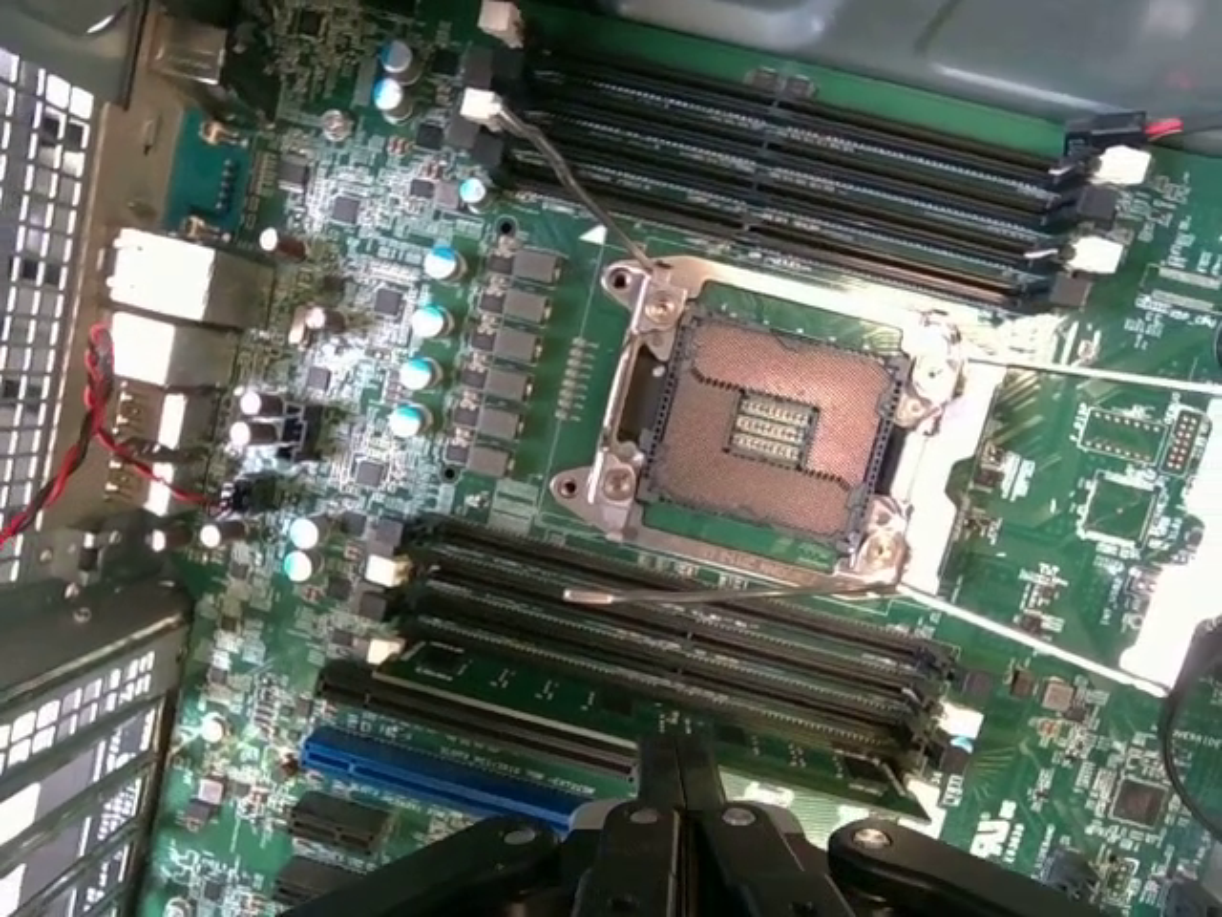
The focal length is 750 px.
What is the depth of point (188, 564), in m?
0.211
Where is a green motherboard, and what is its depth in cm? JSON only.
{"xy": [1089, 497], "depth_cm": 19.3}
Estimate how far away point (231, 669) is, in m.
0.214
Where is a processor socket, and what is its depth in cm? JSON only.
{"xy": [770, 430], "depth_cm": 19.7}
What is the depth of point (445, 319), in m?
0.195
